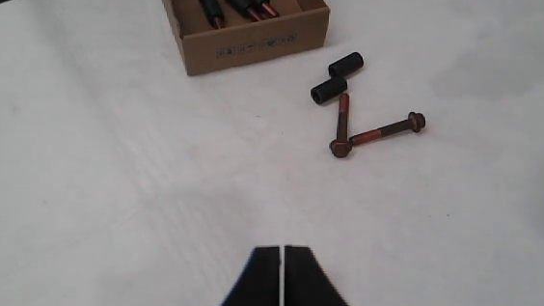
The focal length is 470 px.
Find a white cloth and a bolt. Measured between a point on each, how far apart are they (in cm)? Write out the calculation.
White cloth: at (129, 180), depth ≈ 41.0 cm
Bolt: at (415, 123), depth ≈ 44.0 cm
Offset across the image ≈ 25.9 cm
Depth offset = 44.0 - 41.0 = 3.0 cm
Total distance = sqrt(offset across the image^2 + depth offset^2) = sqrt(25.9^2 + 3.0^2) = 26.1 cm
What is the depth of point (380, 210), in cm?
40.5
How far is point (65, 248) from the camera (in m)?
0.38
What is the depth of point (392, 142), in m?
0.44
